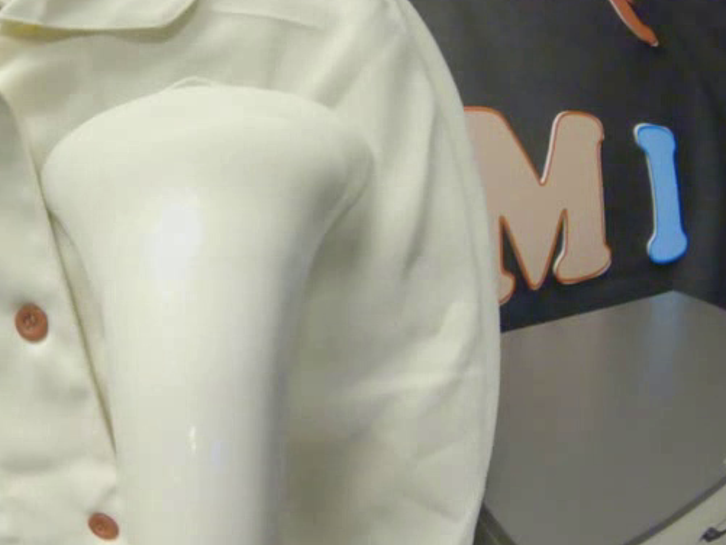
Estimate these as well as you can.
Depth estimate for the spot at (358,219), please. Answer in millimeters.
165
Give me the depth of the spot at (552,99). Answer in millimeters.
621
Which of the two, the spot at (219,337) or the spot at (28,225), is further from the camera?
spot at (28,225)
Estimate the camera's range to the spot at (29,161). Answer in millimeters.
132
How much distance separates the camera from the spot at (76,438) in millimeters?
141
